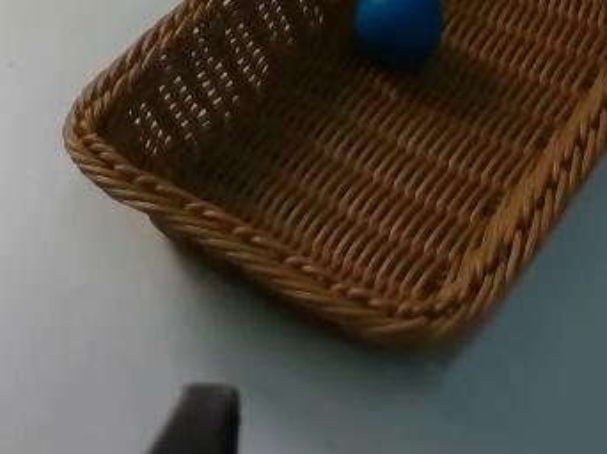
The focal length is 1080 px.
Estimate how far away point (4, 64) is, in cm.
56.9
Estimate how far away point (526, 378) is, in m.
0.44
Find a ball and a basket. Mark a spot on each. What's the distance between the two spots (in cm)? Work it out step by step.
Ball: pixel (398, 16), depth ≈ 50.6 cm
Basket: pixel (247, 249), depth ≈ 41.2 cm
Offset in the image plane ≈ 12.3 cm
Depth offset = 50.6 − 41.2 = 9.4 cm
Distance = √(offset in the image plane² + depth offset²) = √(12.3² + 9.4²) = 15.5 cm
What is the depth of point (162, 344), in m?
0.45
